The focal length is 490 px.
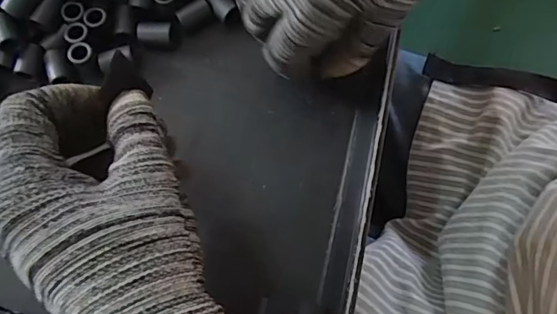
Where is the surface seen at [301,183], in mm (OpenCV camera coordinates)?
(13, 15, 268)

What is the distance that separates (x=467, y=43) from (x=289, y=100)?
2.334 ft

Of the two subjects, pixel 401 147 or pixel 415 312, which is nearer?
pixel 415 312

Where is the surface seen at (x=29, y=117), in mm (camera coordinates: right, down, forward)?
(-94, -15, 184)

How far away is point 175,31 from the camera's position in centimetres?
29.4

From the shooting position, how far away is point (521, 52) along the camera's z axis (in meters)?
0.876

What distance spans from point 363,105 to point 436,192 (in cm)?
18.5

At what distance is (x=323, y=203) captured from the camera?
0.264 metres

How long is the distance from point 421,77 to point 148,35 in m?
0.274

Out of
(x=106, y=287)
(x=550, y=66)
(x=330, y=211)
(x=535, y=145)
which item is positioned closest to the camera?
(x=106, y=287)

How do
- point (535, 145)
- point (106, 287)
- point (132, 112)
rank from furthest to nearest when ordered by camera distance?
point (535, 145) → point (132, 112) → point (106, 287)

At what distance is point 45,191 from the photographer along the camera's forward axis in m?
0.168

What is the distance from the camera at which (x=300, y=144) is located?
0.276 meters

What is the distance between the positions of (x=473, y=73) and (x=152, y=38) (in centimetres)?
30.0

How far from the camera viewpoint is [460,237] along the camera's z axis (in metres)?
0.371

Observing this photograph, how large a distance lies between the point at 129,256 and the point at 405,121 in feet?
1.105

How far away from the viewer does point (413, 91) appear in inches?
18.01

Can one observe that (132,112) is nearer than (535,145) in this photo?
Yes

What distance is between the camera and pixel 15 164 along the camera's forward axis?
171 millimetres

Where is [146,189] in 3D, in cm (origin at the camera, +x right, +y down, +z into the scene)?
(-4.8, 1.2, 17.6)

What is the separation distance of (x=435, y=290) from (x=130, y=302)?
286mm

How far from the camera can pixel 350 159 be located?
271mm

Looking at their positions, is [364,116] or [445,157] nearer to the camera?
[364,116]
